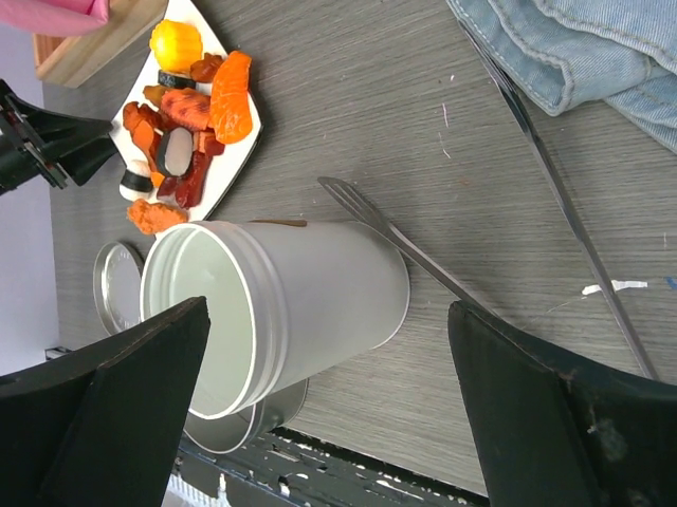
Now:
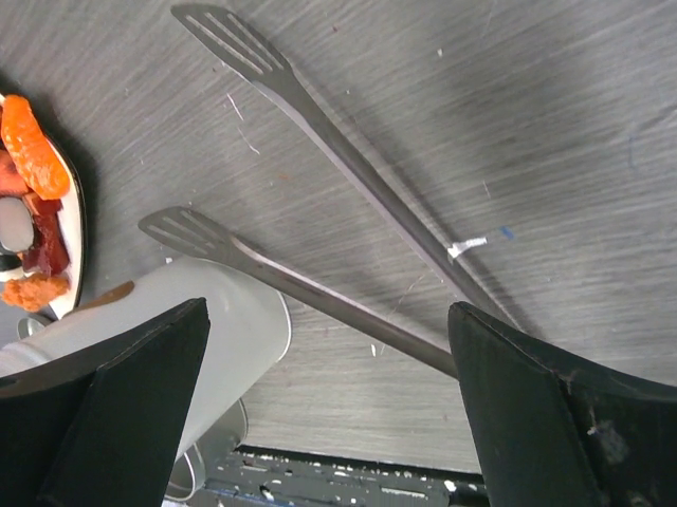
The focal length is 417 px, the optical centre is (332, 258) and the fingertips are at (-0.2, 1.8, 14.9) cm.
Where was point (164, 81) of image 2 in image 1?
[385, 79]
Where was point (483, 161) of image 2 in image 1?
[673, 216]
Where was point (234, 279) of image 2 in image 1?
[383, 252]
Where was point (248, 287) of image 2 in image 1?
[390, 266]
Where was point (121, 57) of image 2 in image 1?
[353, 50]
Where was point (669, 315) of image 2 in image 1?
out of view
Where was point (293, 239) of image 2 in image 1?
[448, 238]
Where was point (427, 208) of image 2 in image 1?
[597, 243]
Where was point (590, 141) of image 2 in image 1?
out of view
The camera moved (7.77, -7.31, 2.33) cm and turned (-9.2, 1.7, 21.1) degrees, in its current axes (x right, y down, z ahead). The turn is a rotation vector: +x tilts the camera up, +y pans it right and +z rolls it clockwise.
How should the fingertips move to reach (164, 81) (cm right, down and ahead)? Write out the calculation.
Match in image 1: (385, 79)
Lens distortion: small
Without the rotation = (385, 79) rotated by (9.2, -1.7, -21.1) degrees = (290, -11)
Parallax in x = 290 - 164 = 126 px
Pixels from centre = 290 - 332 = -42 px
Depth = (focal length * move right - pixels from centre * move ahead) / parallax = (417 * 7.77 - (-42) * 2.33) / 126 = (3240.09 - (-97.86)) / 126 = 3337.95 / 126 = 26.5 cm
Right of the camera: about -10.8 cm
Down from the camera: about -11.4 cm
From the fingertips = (right, down, depth) - fingertips = (-10.8, -11.4, 26.5) - (-0.2, 1.8, 14.9) = (-10.6, -13.2, 11.6) cm
Would closing now pinch that exact spot? no
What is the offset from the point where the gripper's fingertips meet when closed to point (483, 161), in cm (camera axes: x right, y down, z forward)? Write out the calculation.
Match in image 1: (673, 216)
Lens distortion: small
Without the rotation = (673, 216) rotated by (9.2, -1.7, -21.1) degrees = (619, 27)
Parallax in x = 619 - 483 = 136 px
Pixels from centre = 619 - 332 = 287 px
Depth = (focal length * move right - pixels from centre * move ahead) / parallax = (417 * 7.77 - 287 * 2.33) / 136 = (3240.09 - 668.71) / 136 = 2571.38 / 136 = 18.9 cm
Right of the camera = (x - centre x) * depth / focal length = (483 - 332) * 18.9 / 417 = 6.8 cm
Down from the camera = (y - centre y) * depth / focal length = (161 - 258) * 18.9 / 417 = -4.4 cm
From the fingertips = (right, down, depth) - fingertips = (6.8, -4.4, 18.9) - (-0.2, 1.8, 14.9) = (7.0, -6.2, 4.0) cm
Would closing now pinch that exact spot? no
